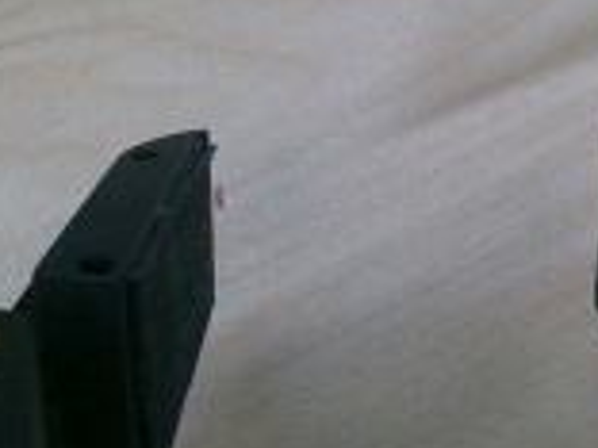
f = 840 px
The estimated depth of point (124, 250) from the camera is 76 millimetres.
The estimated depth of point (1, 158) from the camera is 138 millimetres.
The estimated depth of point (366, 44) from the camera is 147 millimetres.
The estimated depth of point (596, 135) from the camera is 138 millimetres.
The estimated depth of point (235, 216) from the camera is 134 millimetres.
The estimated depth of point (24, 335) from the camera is 71 millimetres.
